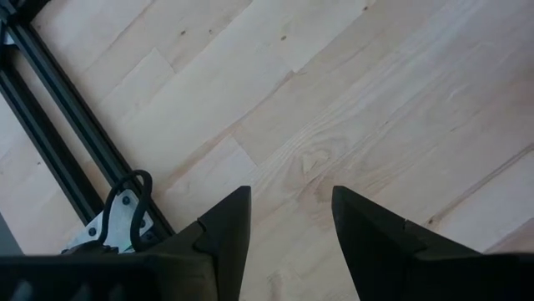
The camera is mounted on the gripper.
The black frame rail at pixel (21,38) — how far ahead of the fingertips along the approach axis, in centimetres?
~26.5 cm.
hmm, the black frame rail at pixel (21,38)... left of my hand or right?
Left.
